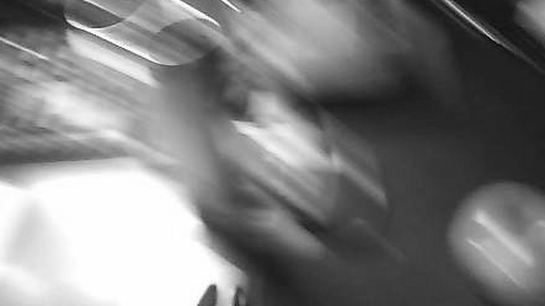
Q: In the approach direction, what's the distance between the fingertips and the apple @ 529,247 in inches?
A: 7.6 inches
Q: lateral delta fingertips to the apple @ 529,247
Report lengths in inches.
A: 6.5 inches to the right
